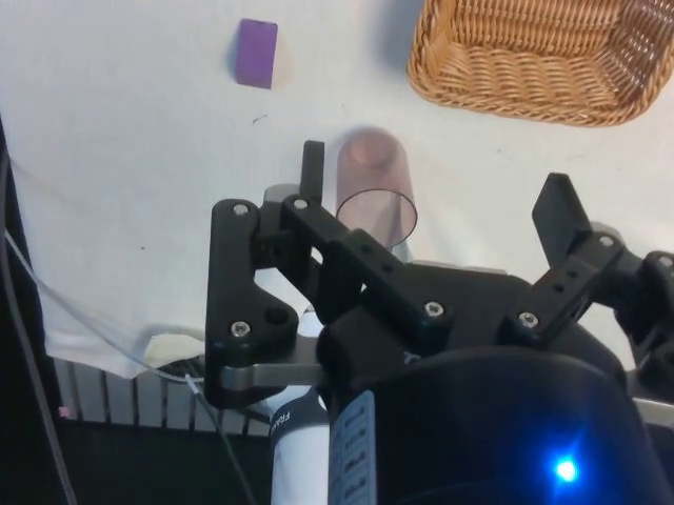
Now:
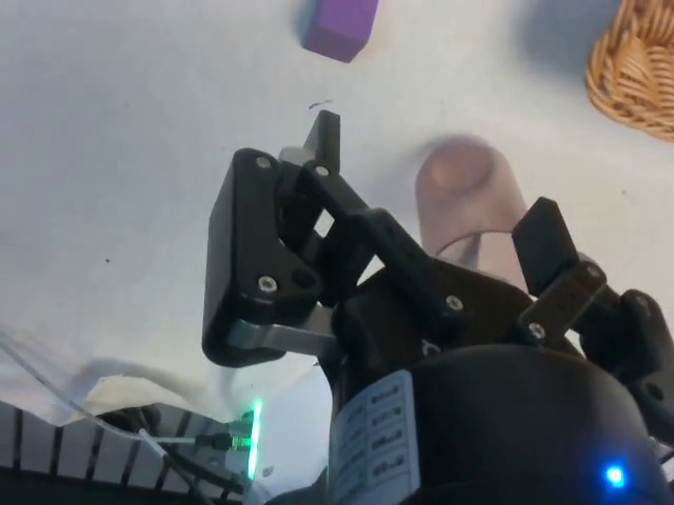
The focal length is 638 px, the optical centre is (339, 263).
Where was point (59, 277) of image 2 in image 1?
[112, 264]
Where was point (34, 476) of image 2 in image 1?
[122, 428]
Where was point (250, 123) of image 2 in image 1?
[216, 138]
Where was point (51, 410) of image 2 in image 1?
[124, 368]
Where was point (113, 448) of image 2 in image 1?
[177, 397]
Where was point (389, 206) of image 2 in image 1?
[329, 183]
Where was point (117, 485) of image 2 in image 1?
[186, 431]
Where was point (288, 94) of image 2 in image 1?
[236, 115]
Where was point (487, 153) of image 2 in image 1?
[387, 137]
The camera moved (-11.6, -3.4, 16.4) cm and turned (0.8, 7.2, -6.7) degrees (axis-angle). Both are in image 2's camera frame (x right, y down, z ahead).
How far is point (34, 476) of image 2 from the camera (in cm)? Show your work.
Match in image 1: (122, 428)
Lens distortion: small
With the camera's turn undone = (122, 428) rotated by (-0.8, -7.2, 6.7) degrees = (7, 414)
Disparity in y = 414 - 476 = -62 px
Pixels from centre = 414 - 263 = 151 px
Depth = (focal length * move down - pixels from centre * move ahead) / disparity = (638 * (-3.4) - 151 * 16.4) / (-62) = (-2169.2 - 2476.4) / (-62) = -4645.6 / (-62) = 74.9 cm
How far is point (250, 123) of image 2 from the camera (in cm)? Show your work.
Match in image 1: (216, 138)
Lens distortion: small
With the camera's turn undone = (216, 138) rotated by (-0.8, -7.2, 6.7) degrees = (147, 125)
Disparity in x = 147 - 250 = -103 px
Pixels from centre = 147 - 339 = -192 px
Depth = (focal length * move right - pixels from centre * move ahead) / disparity = (638 * (-11.6) - (-192) * 16.4) / (-103) = (-7400.8 - (-3148.8)) / (-103) = -4252 / (-103) = 41.3 cm
